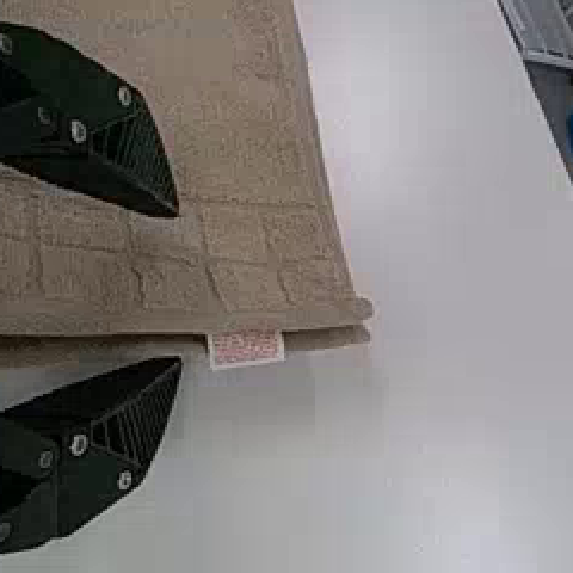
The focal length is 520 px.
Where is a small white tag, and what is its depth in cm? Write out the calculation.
Position in the image: (242, 349)
Edges: (208, 353), (282, 346)
Span in the image = sqrt((282 - 208)^2 + (353 - 346)^2) = 74 px
Physical span: about 2.8 cm
Depth = focal length * physical span / span in the image = 520 * 2.8 / 74 = 19.7 cm
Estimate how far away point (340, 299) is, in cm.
22.8
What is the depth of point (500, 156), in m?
0.351
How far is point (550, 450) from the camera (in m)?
0.273
